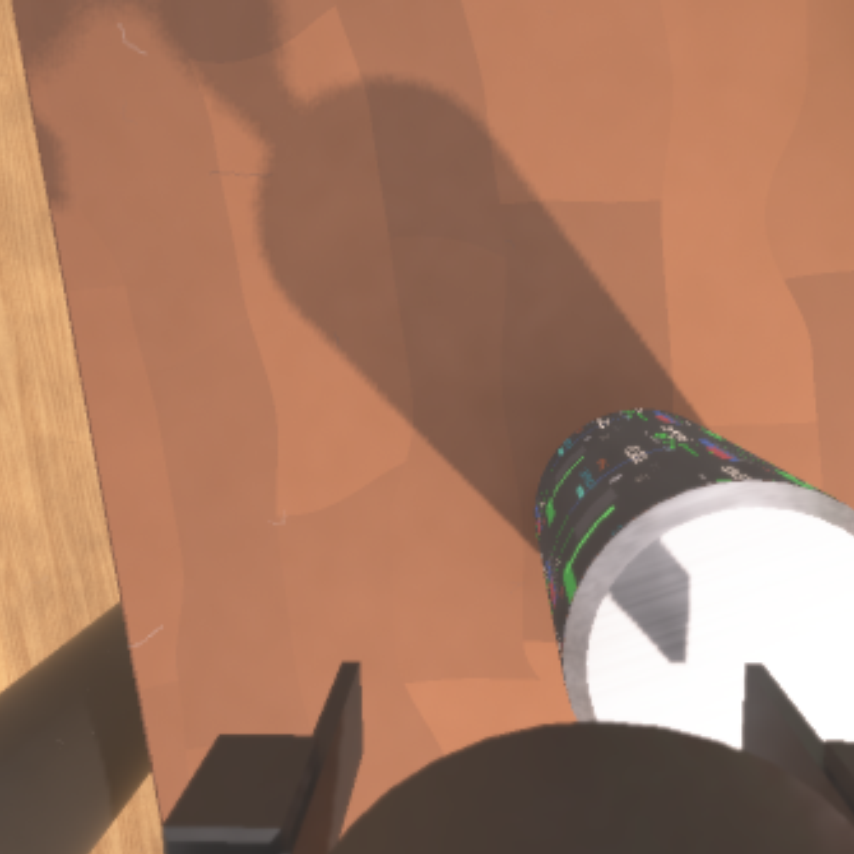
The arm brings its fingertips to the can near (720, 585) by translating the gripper 1.2 in right, 0.7 in up and 0.5 in forward.
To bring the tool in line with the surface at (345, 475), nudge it left.
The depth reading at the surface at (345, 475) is 10.7 in.
